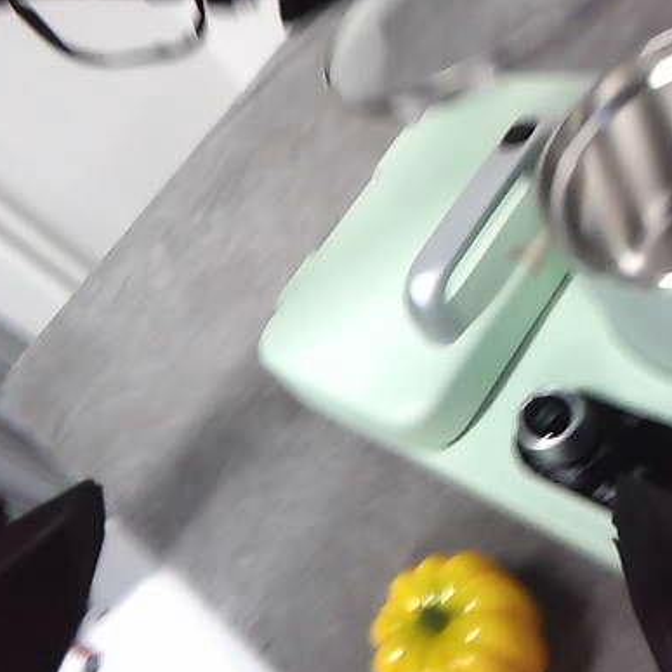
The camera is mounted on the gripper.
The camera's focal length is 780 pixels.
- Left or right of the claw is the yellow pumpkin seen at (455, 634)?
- right
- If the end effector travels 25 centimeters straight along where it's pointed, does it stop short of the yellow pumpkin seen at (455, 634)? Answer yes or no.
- no
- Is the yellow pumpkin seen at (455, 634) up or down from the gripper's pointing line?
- down
